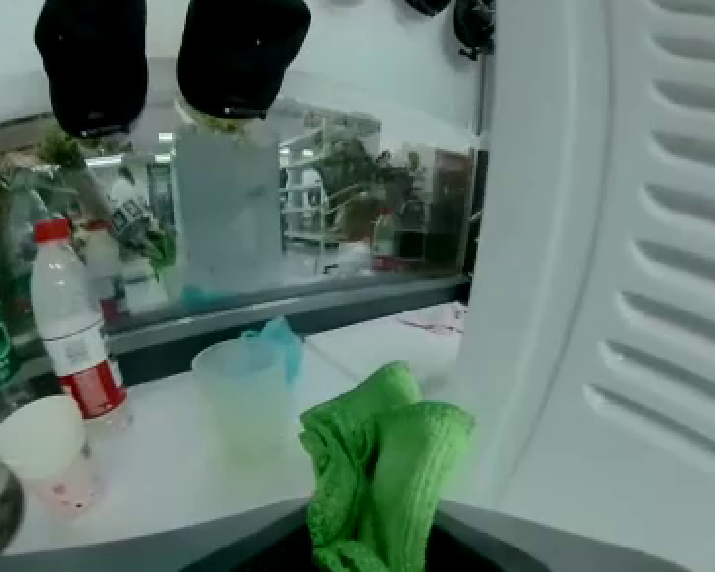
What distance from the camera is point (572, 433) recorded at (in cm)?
7.0

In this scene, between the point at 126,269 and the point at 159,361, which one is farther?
the point at 126,269

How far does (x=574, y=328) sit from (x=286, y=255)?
0.558 m

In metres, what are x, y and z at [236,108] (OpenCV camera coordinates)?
(-0.165, -0.252, 0.385)

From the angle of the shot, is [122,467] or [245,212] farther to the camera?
[245,212]

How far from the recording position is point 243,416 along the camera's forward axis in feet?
0.715

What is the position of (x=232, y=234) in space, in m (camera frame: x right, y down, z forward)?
(-0.221, -0.097, 0.515)

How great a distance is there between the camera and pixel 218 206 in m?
0.488

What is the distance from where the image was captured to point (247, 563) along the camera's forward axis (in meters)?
0.046

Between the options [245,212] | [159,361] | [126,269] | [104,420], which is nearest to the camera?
[104,420]

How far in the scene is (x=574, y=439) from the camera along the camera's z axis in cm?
7.0

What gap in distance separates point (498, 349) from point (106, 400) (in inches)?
13.39

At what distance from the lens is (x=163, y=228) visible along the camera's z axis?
44.1cm

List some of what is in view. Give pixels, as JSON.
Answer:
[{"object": "green cloth", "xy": [373, 524]}]

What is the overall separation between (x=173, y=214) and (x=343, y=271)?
0.359 meters

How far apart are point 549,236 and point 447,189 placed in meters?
0.765

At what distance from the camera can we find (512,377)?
0.287 ft

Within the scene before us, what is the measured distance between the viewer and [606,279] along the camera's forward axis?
6.5 cm
